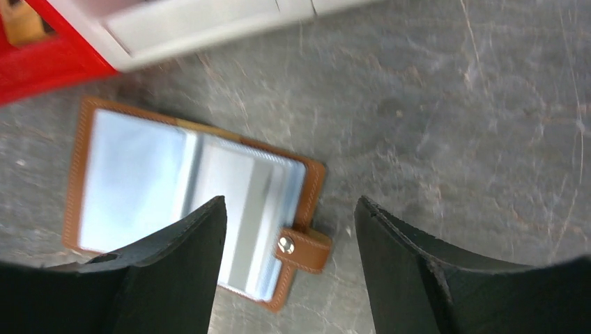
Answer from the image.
how far away is the spot at (209, 27) from the spot at (240, 113)
Measure in inches. Format: JSON Answer: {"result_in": 2.3}
How far from the camera would you say the spot at (523, 156) is, in inches? Format: JSON Answer: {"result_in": 6.2}
Tell me the distance between the spot at (398, 72) and the spot at (457, 186). Measure in inches. Format: JSON Answer: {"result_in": 2.8}
What's the depth of the spot at (240, 113) in this frame, in inches? Format: JSON Answer: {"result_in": 7.6}
Tell me which of the spot at (209, 27) and the spot at (443, 254) sits nearer to the lens. Format: JSON Answer: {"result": "spot at (443, 254)"}
